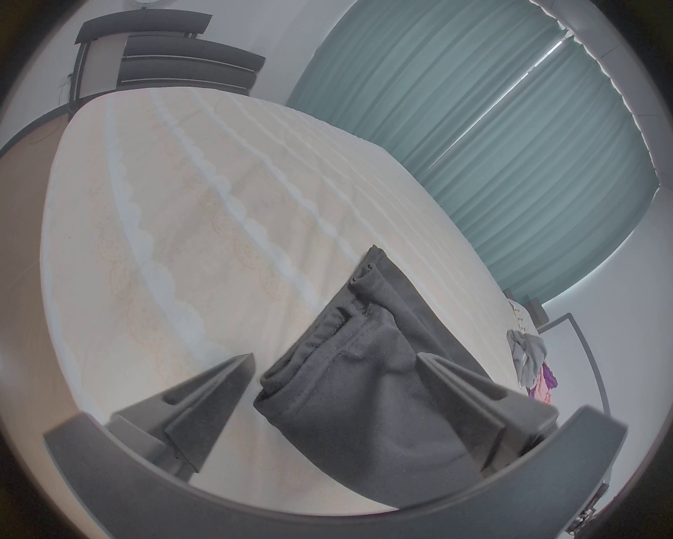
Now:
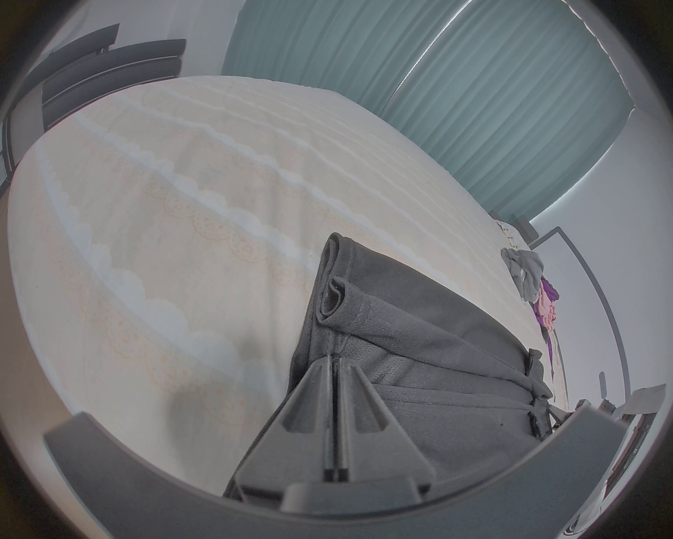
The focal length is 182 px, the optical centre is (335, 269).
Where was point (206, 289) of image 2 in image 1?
[230, 309]
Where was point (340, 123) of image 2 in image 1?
[380, 182]
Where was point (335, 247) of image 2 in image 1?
moved
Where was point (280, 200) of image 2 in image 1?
[313, 247]
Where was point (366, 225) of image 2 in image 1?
hidden
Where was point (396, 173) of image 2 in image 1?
[420, 241]
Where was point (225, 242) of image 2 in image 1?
[257, 272]
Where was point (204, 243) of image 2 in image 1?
[239, 267]
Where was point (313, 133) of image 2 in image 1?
[355, 189]
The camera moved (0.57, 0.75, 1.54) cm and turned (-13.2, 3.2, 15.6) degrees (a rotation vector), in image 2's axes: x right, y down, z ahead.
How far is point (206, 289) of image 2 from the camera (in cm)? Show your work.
Same point in image 1: (230, 309)
Lens distortion: too large to triangulate
Estimated depth ≈ 8.4 cm
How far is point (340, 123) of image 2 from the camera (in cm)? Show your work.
Same point in image 1: (380, 182)
Lens distortion: too large to triangulate
Estimated depth ≈ 35.1 cm
